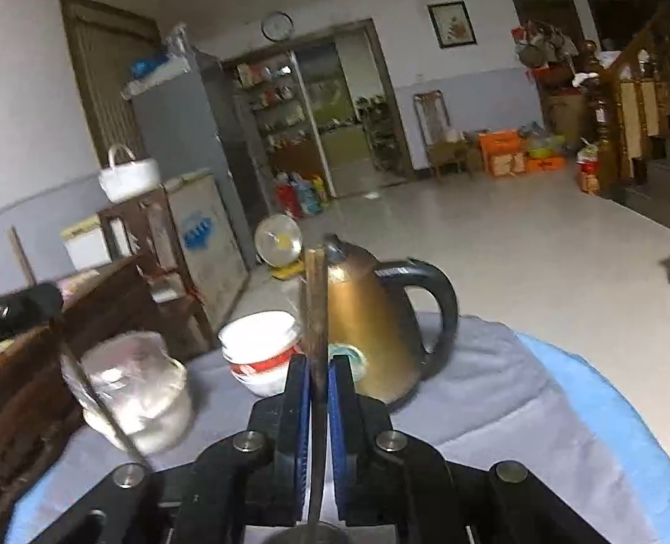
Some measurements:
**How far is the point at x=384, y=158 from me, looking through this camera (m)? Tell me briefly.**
In this image, the depth of the point at x=384, y=158 is roughly 4.77 metres.

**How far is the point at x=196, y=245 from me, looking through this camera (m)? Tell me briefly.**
In this image, the depth of the point at x=196, y=245 is roughly 2.10 metres.

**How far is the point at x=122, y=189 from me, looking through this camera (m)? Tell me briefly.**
In this image, the depth of the point at x=122, y=189 is roughly 1.67 metres.

